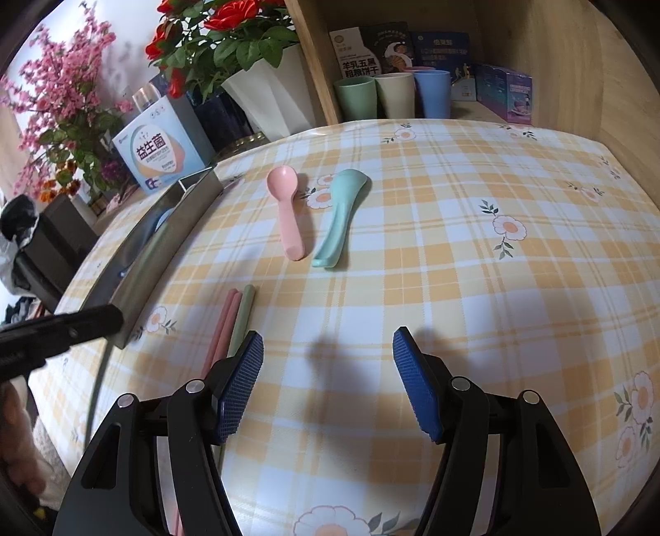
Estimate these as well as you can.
[INFO] the point at (x=218, y=229) vs the point at (x=253, y=292) closest: The point at (x=253, y=292).
[INFO] the point at (x=235, y=69) vs the point at (x=394, y=182) closest: The point at (x=394, y=182).
[INFO] the point at (x=354, y=217) vs the point at (x=379, y=165) closest: The point at (x=354, y=217).
[INFO] depth to the point at (x=329, y=208): 239 millimetres.
